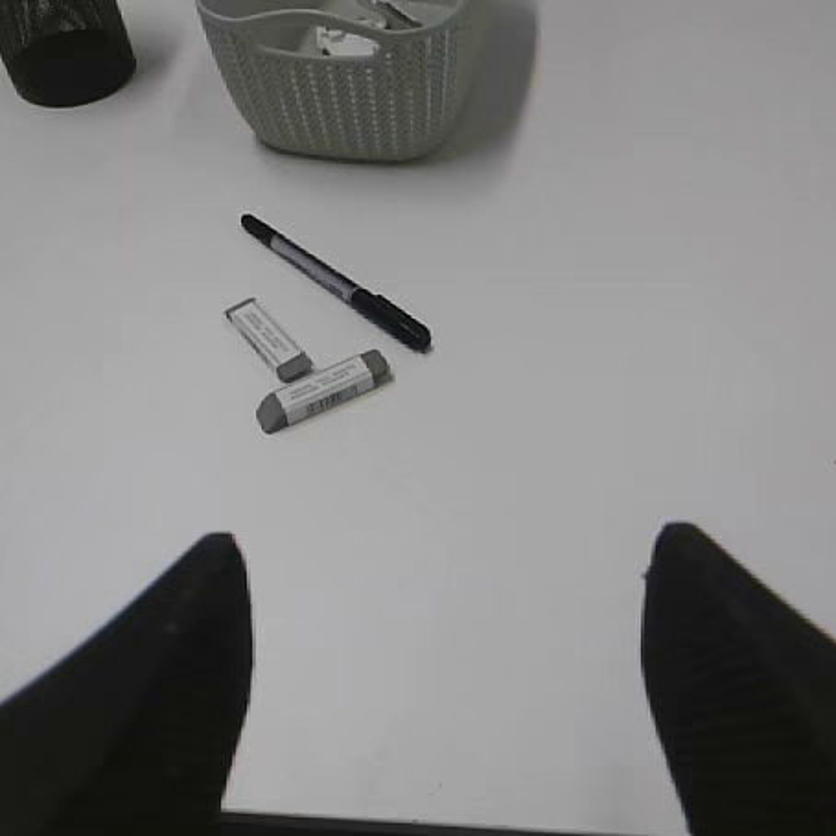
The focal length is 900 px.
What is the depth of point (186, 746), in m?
0.096
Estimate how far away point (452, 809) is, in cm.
31.8
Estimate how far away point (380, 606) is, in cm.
36.4
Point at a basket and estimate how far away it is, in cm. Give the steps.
Position in the image: (361, 94)
Edges: (223, 81), (472, 81)
Size in the image = 472 − 223 = 249 px
Real size ≈ 13.8 cm
Depth = focal length × real size / size in the image = 900 × 13.8 / 249 = 49.9 cm
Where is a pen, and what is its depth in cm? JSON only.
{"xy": [337, 280], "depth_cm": 46.3}
